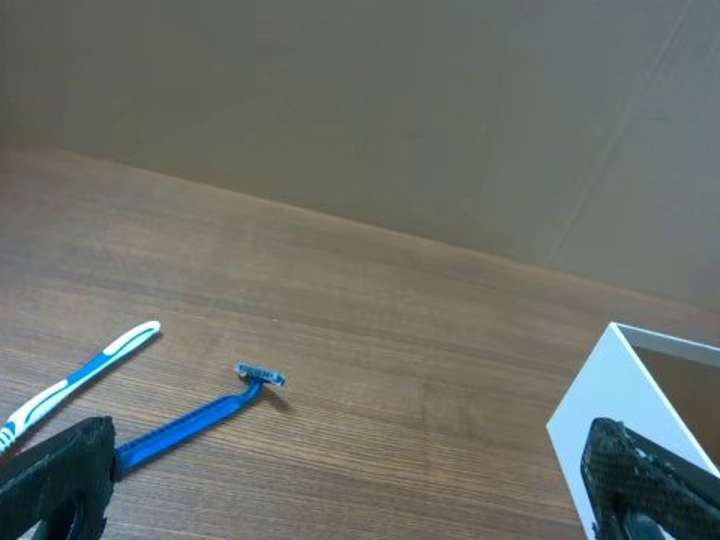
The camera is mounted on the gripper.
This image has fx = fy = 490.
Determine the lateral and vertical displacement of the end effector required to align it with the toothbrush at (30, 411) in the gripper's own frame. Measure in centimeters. left: 18.0 cm and down: 11.7 cm
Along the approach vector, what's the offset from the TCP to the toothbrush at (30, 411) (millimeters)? 137 mm
